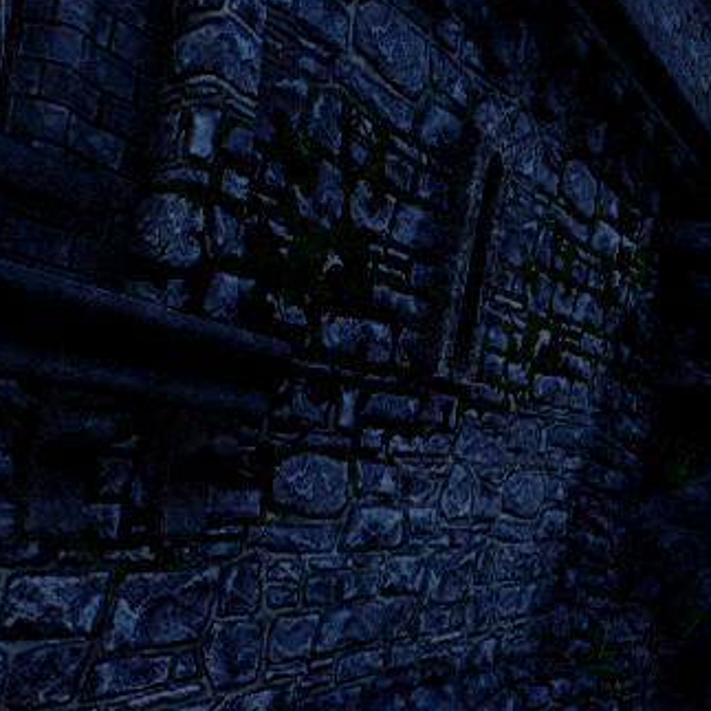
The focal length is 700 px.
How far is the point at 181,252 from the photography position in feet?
14.3

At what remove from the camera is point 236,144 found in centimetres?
459

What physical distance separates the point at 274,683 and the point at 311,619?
586mm

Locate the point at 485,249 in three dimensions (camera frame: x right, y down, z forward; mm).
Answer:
(1216, -972, 6960)

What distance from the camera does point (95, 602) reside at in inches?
165

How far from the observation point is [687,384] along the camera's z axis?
10.6 metres

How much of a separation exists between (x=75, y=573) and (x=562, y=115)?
6.82 metres

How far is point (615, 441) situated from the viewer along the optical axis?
9643 mm

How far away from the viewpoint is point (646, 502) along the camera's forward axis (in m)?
10.3

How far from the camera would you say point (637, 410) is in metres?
10.3

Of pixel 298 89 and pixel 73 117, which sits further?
pixel 298 89

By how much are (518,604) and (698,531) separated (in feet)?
13.1

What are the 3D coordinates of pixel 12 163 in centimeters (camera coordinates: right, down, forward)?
(-196, -107, 401)

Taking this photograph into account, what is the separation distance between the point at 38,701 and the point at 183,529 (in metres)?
1.32

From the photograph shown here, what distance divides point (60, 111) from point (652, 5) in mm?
7075

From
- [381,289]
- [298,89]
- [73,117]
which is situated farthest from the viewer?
[381,289]

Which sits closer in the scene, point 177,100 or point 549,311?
point 177,100

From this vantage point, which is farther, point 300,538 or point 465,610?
point 465,610

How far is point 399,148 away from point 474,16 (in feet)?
5.29

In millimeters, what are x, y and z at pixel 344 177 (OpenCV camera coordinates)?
(-103, -1350, 5625)

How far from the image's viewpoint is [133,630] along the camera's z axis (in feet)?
14.4

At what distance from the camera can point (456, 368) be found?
6.72 meters

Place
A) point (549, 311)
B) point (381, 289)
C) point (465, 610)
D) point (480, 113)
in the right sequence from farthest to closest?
point (549, 311) → point (465, 610) → point (480, 113) → point (381, 289)
